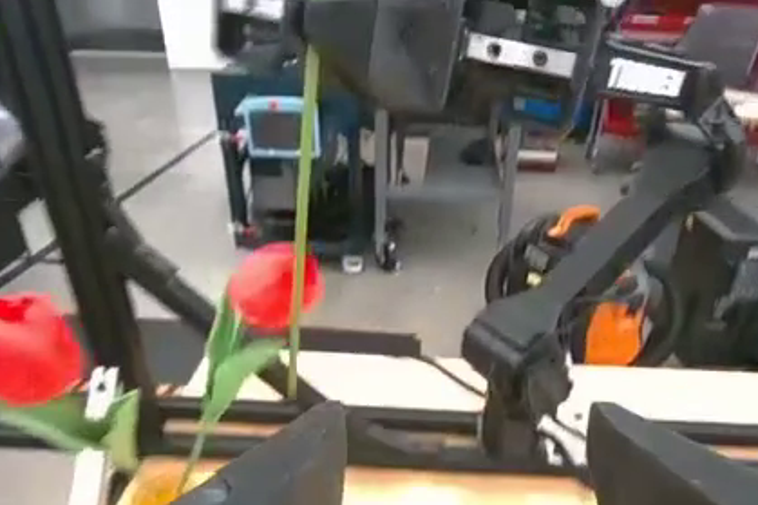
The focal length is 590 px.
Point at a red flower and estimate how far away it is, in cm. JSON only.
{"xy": [20, 346], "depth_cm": 20.7}
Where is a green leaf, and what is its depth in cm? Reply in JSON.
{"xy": [53, 420], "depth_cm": 26.0}
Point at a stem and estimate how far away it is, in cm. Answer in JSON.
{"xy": [293, 377], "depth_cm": 51.8}
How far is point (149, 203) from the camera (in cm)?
323.1
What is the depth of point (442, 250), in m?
2.975
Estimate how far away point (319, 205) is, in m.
2.838
